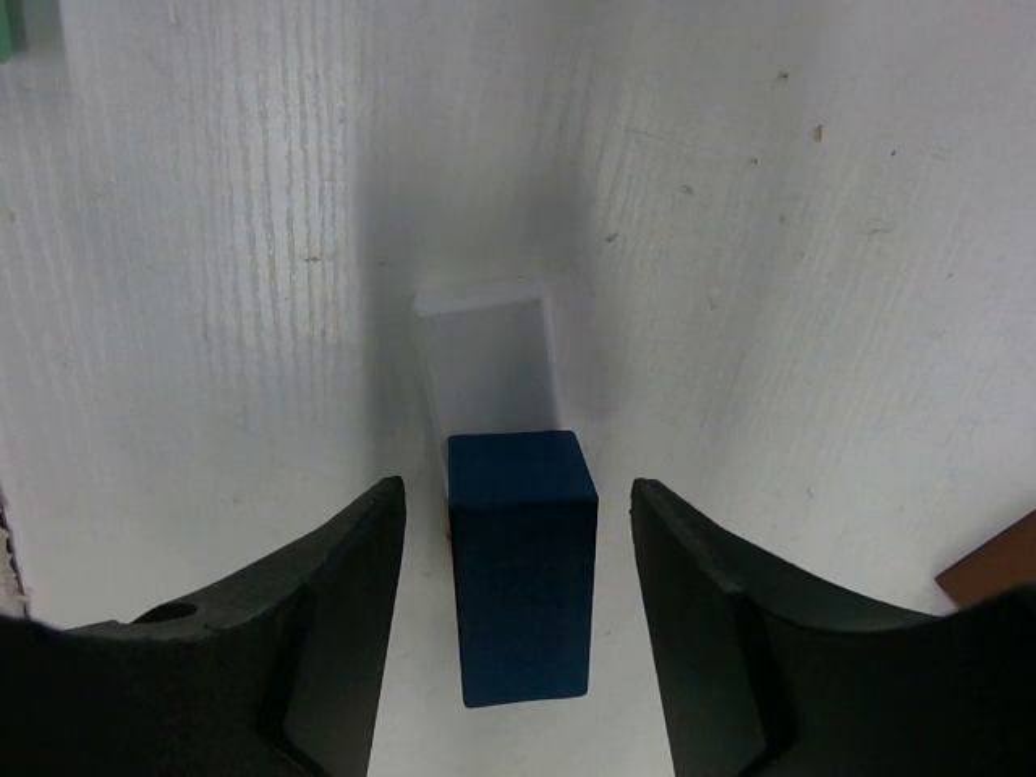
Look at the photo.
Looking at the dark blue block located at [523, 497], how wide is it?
2.9 cm
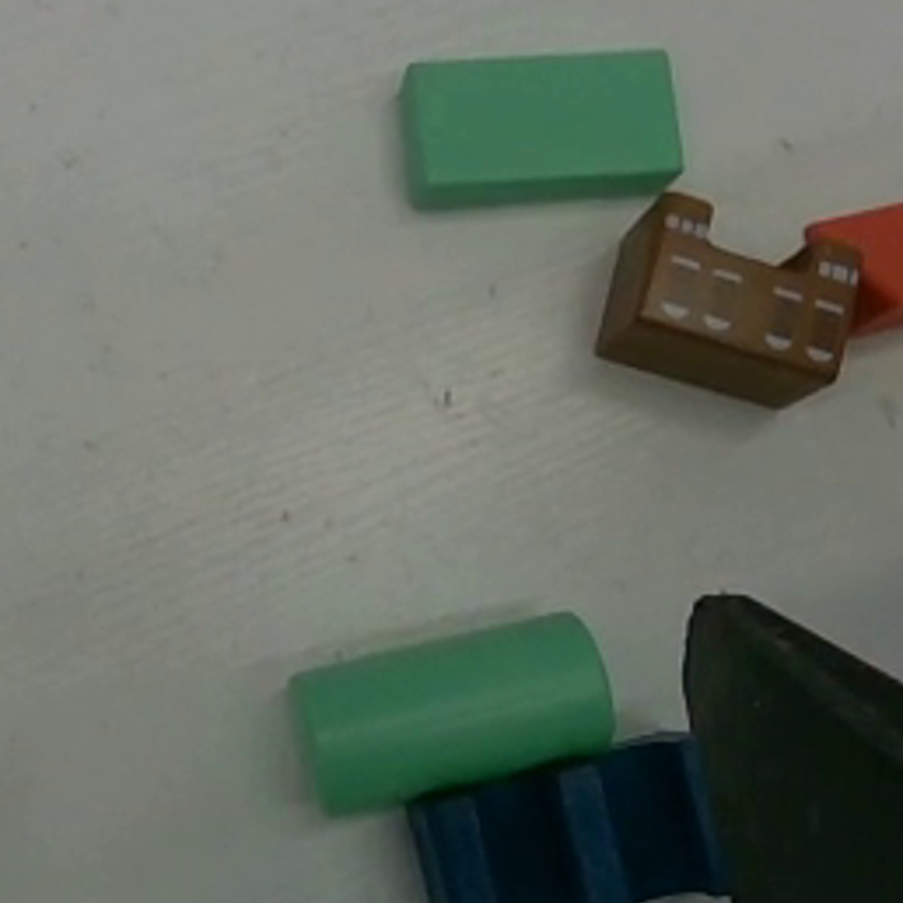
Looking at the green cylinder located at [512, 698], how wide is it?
2.7 cm
